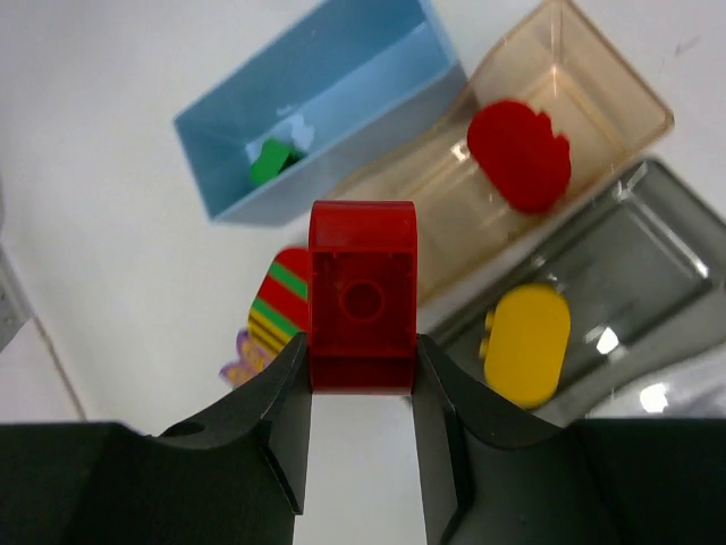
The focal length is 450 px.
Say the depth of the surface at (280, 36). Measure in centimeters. About 24.4 cm.
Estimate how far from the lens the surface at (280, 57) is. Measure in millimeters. About 259 mm.
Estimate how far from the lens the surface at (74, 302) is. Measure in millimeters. About 426 mm.
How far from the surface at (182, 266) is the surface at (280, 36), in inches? About 8.1 in.
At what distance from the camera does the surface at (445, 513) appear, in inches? About 3.3 in.
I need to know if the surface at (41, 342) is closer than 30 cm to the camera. No.
